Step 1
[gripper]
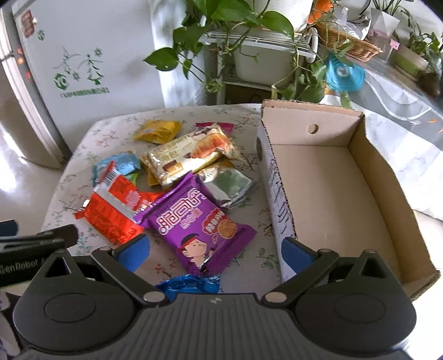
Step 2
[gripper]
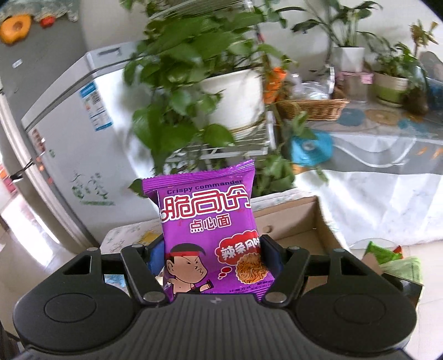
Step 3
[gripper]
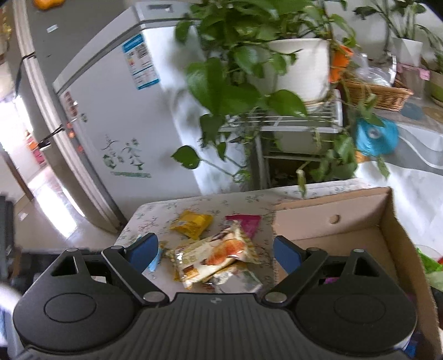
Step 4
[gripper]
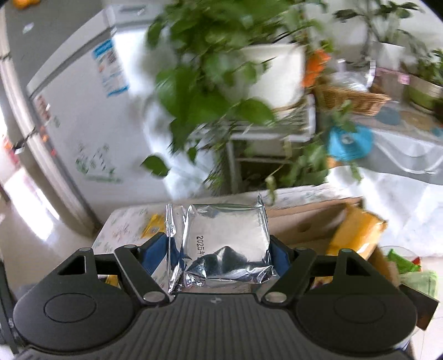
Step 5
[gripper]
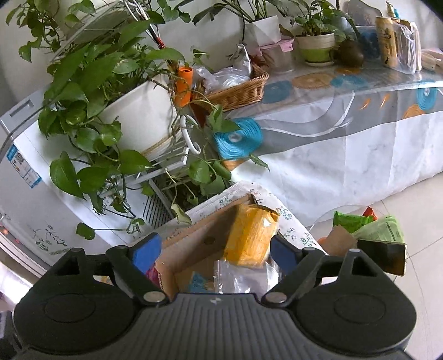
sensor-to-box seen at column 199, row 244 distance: 33.5 centimetres
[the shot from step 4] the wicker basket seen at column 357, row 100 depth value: 34.0 centimetres
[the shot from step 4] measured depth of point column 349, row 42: 42.4 centimetres
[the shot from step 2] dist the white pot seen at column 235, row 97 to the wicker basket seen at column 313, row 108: 20.3 centimetres
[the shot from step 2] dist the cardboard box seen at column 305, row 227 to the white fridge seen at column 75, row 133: 57.9 centimetres
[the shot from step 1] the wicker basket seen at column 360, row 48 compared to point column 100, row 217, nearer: point column 100, row 217
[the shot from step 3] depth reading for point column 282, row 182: 81.5 centimetres
